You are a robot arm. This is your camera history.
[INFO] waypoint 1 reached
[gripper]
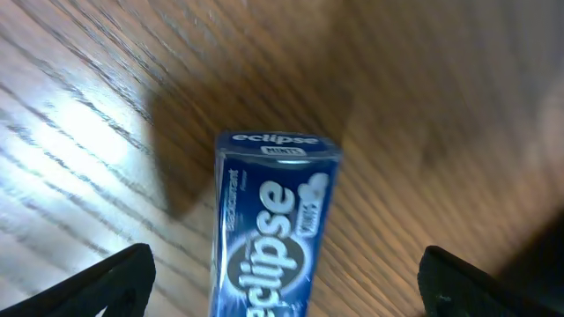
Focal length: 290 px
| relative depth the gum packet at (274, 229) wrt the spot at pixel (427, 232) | -5 cm |
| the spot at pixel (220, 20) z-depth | 9 cm |
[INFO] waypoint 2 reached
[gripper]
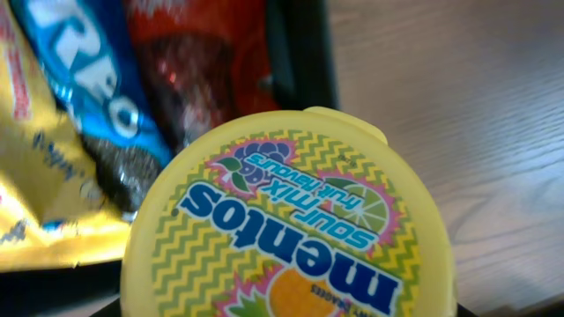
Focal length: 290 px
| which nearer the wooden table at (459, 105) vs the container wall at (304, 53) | the container wall |
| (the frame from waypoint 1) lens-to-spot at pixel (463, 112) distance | 12 cm |
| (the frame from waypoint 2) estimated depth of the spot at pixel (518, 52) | 22 cm |
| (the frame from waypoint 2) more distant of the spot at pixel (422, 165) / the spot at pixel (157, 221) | the spot at pixel (422, 165) |
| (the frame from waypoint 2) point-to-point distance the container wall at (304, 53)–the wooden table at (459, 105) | 14 cm |
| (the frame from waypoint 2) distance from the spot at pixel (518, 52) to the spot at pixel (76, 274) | 33 cm |
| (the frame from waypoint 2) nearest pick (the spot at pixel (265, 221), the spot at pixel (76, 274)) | the spot at pixel (265, 221) |
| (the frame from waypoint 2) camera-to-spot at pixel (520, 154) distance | 26 cm |
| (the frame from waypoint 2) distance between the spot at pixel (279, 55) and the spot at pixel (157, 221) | 15 cm |
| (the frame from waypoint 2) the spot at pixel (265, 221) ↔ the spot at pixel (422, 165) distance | 22 cm |
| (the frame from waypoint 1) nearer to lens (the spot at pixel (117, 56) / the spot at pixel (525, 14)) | the spot at pixel (117, 56) |
